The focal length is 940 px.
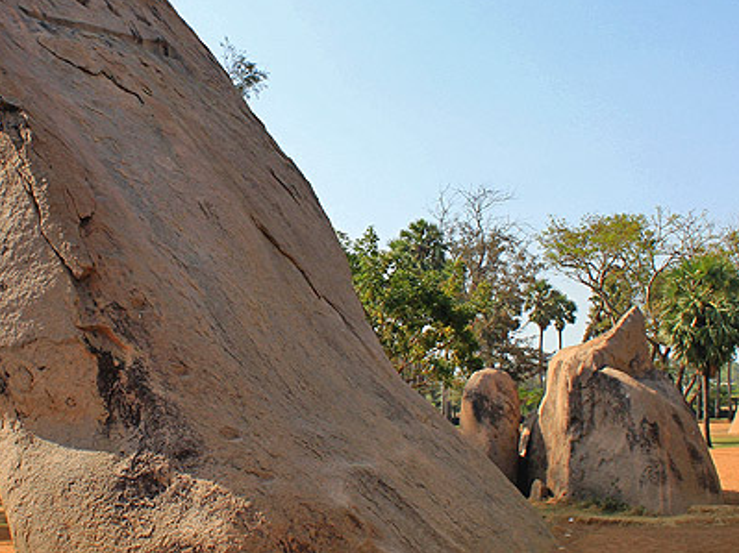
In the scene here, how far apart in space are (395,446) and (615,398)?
20.8ft

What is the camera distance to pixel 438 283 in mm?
28639

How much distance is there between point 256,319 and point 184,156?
2165 millimetres

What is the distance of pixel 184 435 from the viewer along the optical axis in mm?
6643

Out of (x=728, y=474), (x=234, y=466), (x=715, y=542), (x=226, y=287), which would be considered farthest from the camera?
(x=728, y=474)

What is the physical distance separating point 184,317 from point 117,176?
1638 millimetres

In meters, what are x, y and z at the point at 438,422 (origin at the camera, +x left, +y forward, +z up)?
(-0.72, 10.68, -1.60)

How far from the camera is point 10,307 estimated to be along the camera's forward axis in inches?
268

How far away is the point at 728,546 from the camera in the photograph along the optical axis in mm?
9961

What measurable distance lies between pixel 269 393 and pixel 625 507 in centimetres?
775

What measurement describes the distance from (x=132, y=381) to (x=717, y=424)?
57.1 m

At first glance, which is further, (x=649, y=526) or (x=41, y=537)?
(x=649, y=526)

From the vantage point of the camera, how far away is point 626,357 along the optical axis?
15.1 metres

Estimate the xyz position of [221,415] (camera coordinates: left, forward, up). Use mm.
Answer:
(1096, 6910, -1023)

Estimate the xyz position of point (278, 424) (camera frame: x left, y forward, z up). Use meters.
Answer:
(0.71, 7.34, -1.15)

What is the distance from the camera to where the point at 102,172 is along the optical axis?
7.71 m

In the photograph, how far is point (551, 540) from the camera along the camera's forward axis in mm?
10346

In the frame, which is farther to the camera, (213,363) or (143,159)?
(143,159)

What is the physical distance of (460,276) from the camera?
3325cm

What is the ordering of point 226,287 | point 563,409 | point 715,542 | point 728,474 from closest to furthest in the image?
point 226,287 < point 715,542 < point 563,409 < point 728,474

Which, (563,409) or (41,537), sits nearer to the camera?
(41,537)

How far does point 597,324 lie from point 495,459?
95.9 feet

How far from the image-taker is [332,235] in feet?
39.9
